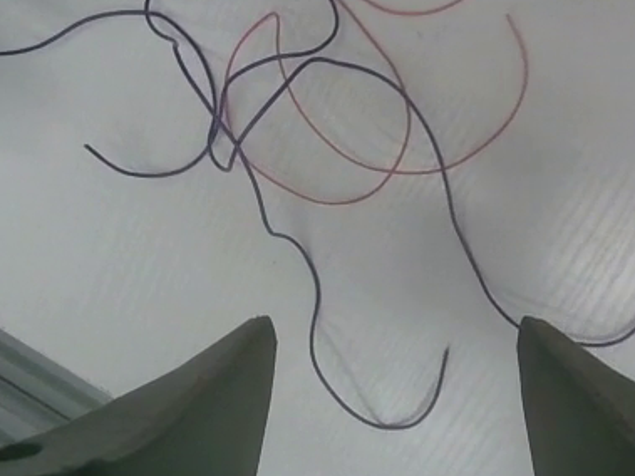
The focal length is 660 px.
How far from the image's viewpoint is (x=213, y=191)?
0.314 metres

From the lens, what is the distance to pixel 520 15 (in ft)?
0.882

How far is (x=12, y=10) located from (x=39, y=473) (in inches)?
12.65

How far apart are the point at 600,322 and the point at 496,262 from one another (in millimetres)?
52

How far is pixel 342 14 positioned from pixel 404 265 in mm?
113

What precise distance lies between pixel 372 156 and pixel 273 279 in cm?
7.3

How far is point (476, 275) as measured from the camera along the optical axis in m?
0.283

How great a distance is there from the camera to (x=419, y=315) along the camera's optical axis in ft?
0.958

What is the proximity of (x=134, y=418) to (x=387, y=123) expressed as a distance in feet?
0.716

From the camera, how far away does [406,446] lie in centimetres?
30.0

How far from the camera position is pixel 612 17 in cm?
25.9

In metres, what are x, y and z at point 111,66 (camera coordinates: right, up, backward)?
(-0.095, 0.080, -0.322)

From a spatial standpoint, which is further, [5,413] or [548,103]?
[5,413]

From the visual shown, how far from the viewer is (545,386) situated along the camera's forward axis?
0.118 m

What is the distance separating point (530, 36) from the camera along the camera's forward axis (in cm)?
26.8

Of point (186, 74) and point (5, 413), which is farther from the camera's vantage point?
point (5, 413)

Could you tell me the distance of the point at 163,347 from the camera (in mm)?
329

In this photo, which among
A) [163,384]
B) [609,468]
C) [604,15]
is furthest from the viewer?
[604,15]

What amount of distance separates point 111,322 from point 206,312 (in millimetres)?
51

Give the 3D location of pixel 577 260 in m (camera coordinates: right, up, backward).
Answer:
(0.112, -0.010, -0.271)

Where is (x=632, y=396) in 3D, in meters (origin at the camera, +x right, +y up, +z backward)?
(0.047, -0.024, -0.092)

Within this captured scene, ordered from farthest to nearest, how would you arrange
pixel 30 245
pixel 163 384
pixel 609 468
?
pixel 30 245
pixel 163 384
pixel 609 468

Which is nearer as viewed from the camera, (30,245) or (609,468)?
(609,468)
